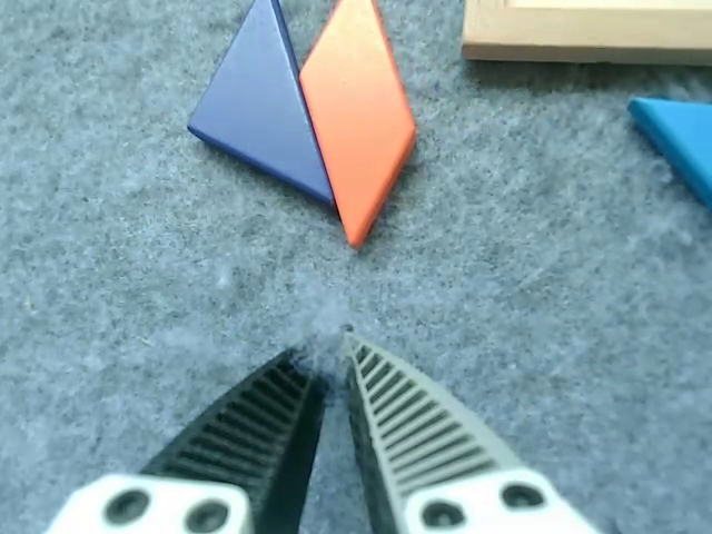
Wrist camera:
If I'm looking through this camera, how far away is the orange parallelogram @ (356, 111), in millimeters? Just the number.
132
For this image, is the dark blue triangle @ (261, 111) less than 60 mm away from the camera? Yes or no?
no
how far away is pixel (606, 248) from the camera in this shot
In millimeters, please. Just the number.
129
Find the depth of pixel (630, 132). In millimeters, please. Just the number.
130
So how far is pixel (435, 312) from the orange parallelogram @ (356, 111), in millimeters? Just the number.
57
